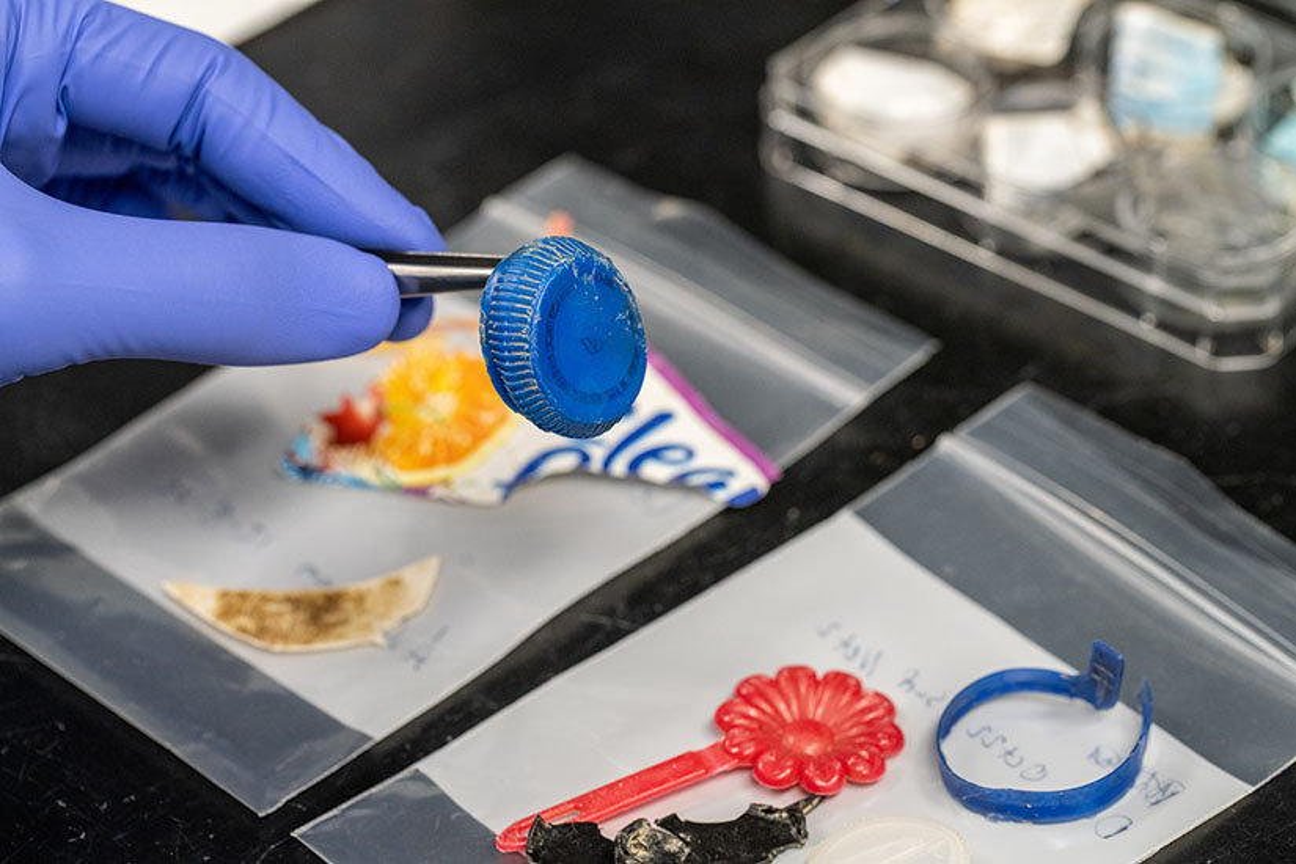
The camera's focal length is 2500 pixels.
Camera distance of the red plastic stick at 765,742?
375 mm.
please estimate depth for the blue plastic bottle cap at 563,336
355 mm.
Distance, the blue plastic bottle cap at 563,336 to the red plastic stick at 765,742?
70 mm.
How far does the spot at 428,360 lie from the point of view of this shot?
433 mm.
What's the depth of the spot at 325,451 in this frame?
437 mm.
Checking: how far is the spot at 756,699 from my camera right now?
383 mm.
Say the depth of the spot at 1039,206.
461 mm.
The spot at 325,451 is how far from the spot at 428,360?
25 mm.
